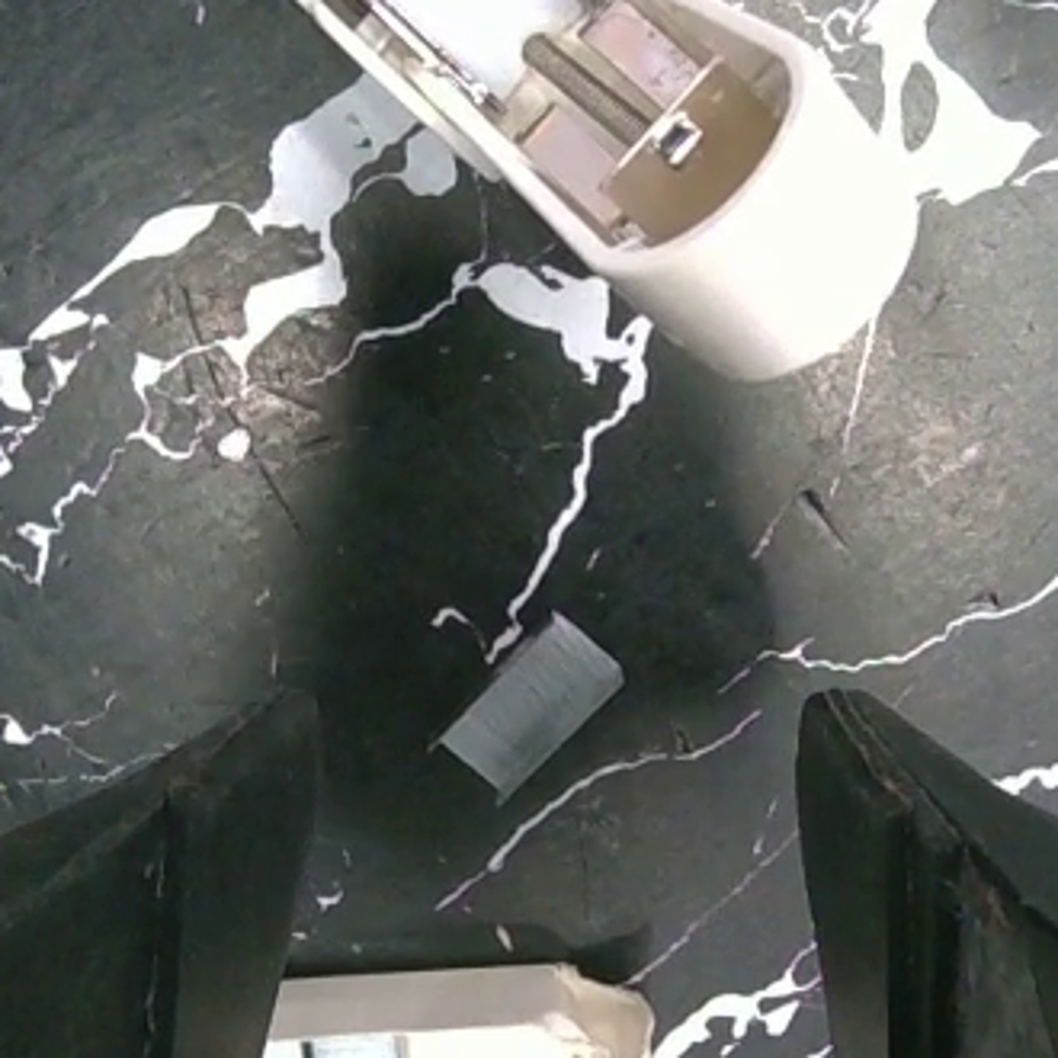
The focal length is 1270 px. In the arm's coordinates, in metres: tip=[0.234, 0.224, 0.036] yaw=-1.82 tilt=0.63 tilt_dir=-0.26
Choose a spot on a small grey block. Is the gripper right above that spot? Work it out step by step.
Small grey block: at (549, 687)
Where the gripper would land: (562, 653)
Error right in the picture ≈ -0.002 m
Error up in the picture ≈ -0.006 m
Picture right, in the arm's axes = (cos(yaw), sin(yaw)) = (cos(-1.82), sin(-1.82)) = (-0.247, -0.969)
Picture up, in the arm's axes = (-sin(yaw), cos(yaw)) = (0.969, -0.247)
Move = error right × picture right + error up × picture up = -0.002 × (-0.247, -0.969) + (-0.006) × (0.969, -0.247) = (-0.005, 0.003) m
Goal = tip + move = (0.234, 0.224) + (-0.005, 0.003) = (0.229, 0.227) m
Distance to move = √((-0.005)² + 0.003²) = 0.006 m
Lined up (within 0.02 m)? 0.006 < 0.02, so yes
